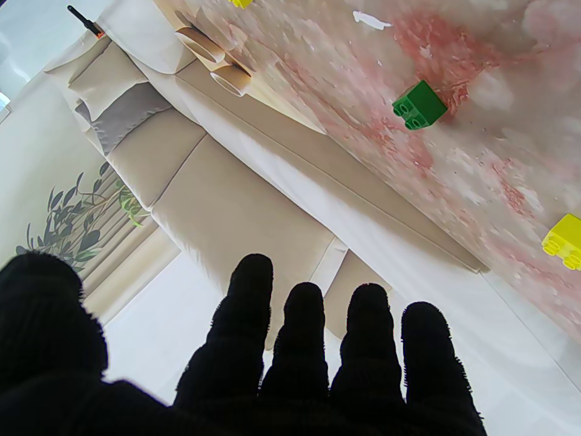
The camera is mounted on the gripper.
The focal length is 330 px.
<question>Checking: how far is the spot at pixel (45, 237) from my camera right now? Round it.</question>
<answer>about 29 in</answer>
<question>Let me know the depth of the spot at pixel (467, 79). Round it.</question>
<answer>about 9 in</answer>
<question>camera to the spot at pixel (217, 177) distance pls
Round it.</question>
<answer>about 26 in</answer>
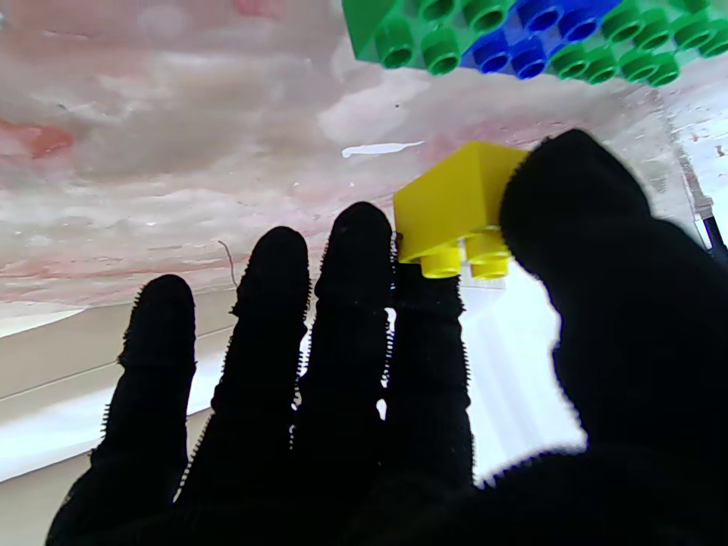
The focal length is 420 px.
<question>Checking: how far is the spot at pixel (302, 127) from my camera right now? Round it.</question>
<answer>about 7 in</answer>
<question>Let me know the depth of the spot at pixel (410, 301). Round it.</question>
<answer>about 5 in</answer>
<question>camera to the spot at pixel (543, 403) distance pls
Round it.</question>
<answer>about 26 in</answer>
